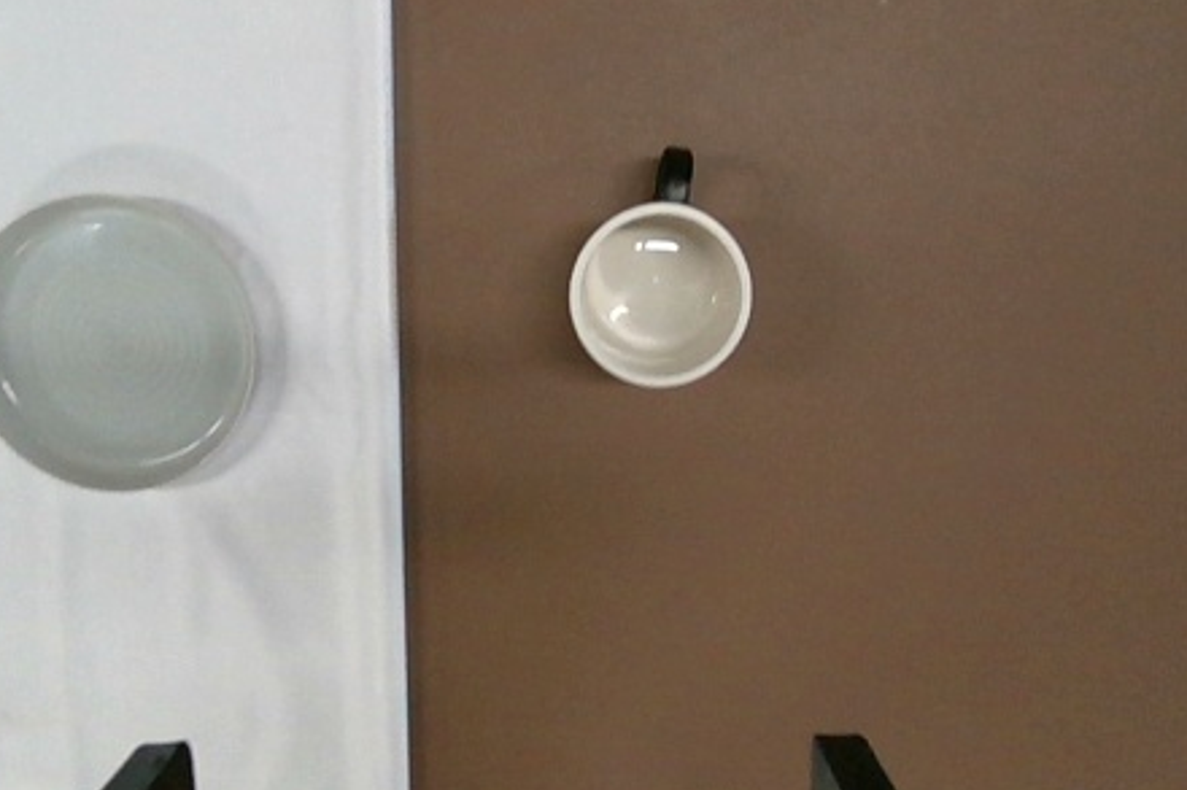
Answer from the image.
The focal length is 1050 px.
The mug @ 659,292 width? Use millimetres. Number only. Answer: 104
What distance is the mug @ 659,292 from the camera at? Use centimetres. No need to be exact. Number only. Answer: 63
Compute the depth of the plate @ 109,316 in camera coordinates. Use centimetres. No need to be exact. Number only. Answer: 64
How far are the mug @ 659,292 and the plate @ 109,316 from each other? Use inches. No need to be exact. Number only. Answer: 13
